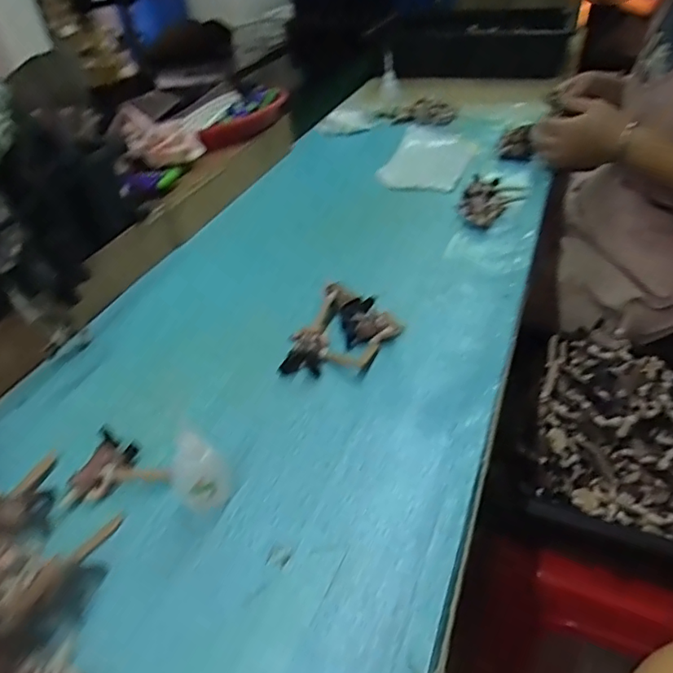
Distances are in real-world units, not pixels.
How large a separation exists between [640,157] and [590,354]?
0.932 ft

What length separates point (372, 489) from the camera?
0.392 metres

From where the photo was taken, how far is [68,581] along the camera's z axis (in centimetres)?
34.1

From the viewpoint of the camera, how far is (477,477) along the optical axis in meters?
0.392

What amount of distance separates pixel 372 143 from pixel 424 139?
0.101 meters

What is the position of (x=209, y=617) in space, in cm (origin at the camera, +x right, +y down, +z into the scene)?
(-7.5, 16.7, 32.6)

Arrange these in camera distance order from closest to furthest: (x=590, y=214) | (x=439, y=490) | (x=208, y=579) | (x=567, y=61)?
(x=208, y=579) < (x=439, y=490) < (x=590, y=214) < (x=567, y=61)

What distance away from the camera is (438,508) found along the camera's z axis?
374 millimetres

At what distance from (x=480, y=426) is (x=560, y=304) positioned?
546 millimetres

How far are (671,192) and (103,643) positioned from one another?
824 millimetres

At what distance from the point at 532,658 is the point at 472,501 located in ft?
1.989

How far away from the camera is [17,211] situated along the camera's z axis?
45.3 centimetres

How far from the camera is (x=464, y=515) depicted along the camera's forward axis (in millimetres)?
368

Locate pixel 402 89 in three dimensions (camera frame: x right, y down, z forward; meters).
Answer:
(0.137, -0.516, 1.146)

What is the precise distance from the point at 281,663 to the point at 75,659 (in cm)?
11.5

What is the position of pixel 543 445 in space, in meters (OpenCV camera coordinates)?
(0.237, 0.124, 0.628)

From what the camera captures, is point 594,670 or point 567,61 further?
point 567,61

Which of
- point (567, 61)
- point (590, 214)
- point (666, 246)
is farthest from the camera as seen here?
point (567, 61)

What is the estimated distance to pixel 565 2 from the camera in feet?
4.624

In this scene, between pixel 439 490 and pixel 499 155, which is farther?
pixel 499 155

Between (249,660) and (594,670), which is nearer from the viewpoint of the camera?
(249,660)

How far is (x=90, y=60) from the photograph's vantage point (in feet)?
4.573

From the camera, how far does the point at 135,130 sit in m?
0.683
